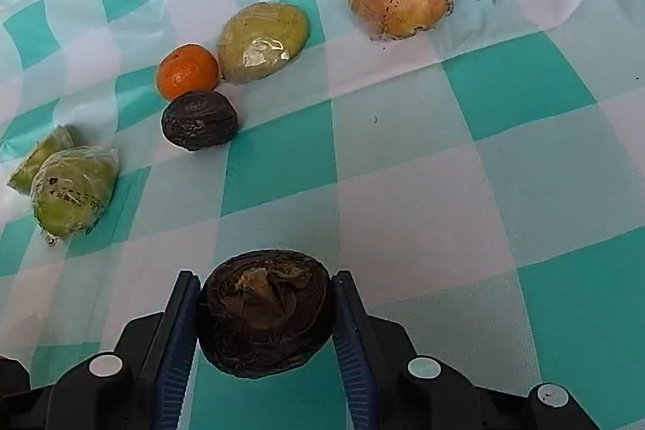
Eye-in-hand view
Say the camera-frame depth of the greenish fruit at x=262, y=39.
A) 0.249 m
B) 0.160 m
A) 0.249 m
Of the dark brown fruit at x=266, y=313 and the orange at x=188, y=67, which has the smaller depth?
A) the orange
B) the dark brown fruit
B) the dark brown fruit
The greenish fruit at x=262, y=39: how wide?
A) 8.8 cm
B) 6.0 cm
B) 6.0 cm
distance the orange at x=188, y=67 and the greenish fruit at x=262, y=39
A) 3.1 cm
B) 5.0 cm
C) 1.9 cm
B) 5.0 cm
